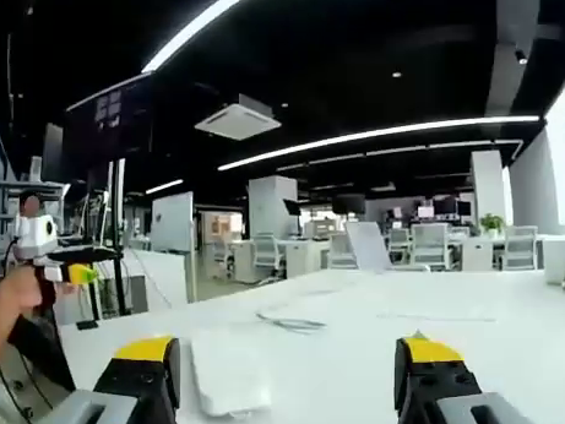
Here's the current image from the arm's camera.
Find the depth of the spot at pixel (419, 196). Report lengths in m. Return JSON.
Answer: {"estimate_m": 5.33}
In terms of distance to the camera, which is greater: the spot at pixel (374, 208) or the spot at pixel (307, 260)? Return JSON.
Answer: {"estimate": "spot at pixel (374, 208)"}
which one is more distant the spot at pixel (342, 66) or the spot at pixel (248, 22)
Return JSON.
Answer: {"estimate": "spot at pixel (342, 66)"}
